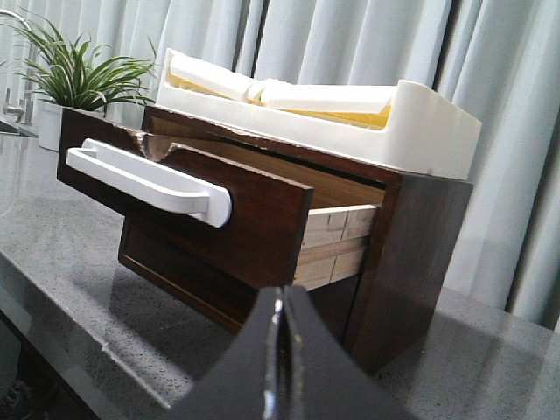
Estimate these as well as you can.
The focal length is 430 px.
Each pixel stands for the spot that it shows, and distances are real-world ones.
(1) how far is it point x=101, y=356 to point x=200, y=145
Use a full sentence.
Solution: The 3D distance between point x=101, y=356 and point x=200, y=145 comes to 24.2 centimetres.
(2) How far does the camera sit from point x=538, y=110? Use a full sentence.
Solution: The distance between the lens and point x=538, y=110 is 74.1 centimetres.
(3) Relative to the camera, is point x=395, y=25 nearer than point x=363, y=121?
Solution: nope
(4) How far from point x=538, y=110 is point x=363, y=121? Use a full sentence.
Solution: The Euclidean distance from point x=363, y=121 to point x=538, y=110 measures 51.1 centimetres.
(5) Please compare point x=461, y=234 and point x=101, y=356 and say which is nearer to the camera. Use a full sentence.
Solution: Between point x=461, y=234 and point x=101, y=356, the one more in the foreground is point x=101, y=356.
(6) Give the 3D distance separating point x=461, y=234 and point x=279, y=200. Tell me briefly.
Solution: Straight-line distance, point x=461, y=234 to point x=279, y=200: 60.8 centimetres.
(7) How far away does point x=200, y=145 sit from the point where this was shot? Use a full sentence.
Solution: The camera is separated from point x=200, y=145 by 49.9 centimetres.
